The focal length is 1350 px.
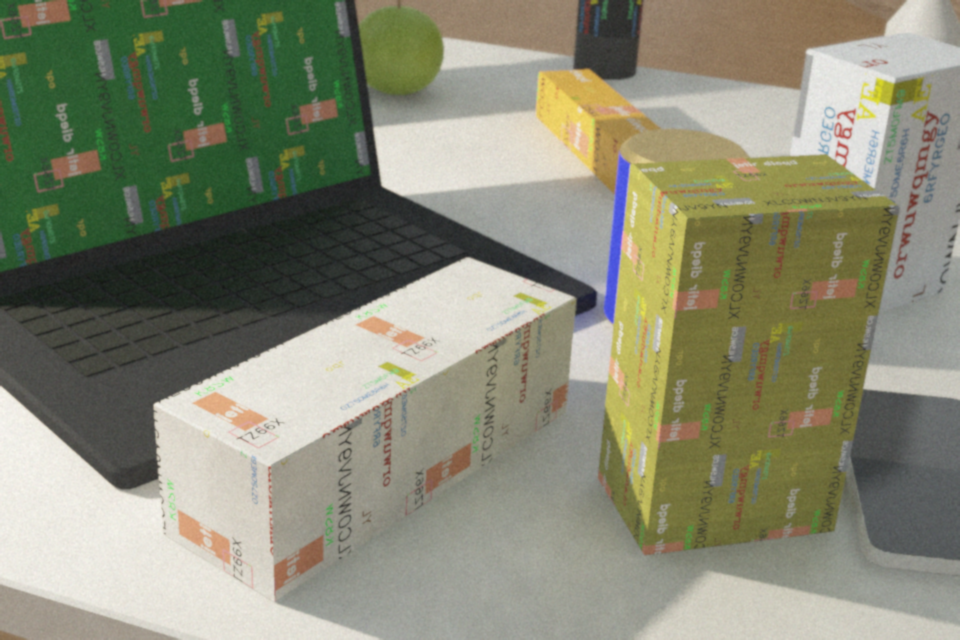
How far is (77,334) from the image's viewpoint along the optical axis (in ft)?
2.420

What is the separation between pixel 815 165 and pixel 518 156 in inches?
19.11

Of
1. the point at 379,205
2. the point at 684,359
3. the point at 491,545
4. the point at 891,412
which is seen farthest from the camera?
the point at 379,205

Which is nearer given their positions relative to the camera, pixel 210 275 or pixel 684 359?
pixel 684 359

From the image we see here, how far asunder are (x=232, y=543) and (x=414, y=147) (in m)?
0.551

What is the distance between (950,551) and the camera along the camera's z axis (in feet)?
1.978

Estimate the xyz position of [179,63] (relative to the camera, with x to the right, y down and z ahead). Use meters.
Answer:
(-0.187, -0.160, 0.841)

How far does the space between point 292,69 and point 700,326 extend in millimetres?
438

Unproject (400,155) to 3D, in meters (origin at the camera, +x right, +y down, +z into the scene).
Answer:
(-0.062, -0.127, 1.047)

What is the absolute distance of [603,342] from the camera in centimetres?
78.4

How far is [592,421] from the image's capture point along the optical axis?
70.5 cm

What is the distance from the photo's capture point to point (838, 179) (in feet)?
1.891

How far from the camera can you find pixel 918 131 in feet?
2.568

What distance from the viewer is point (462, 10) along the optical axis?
4.618 metres

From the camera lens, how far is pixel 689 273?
21.28 inches

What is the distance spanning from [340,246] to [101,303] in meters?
0.158

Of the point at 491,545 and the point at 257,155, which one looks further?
the point at 257,155
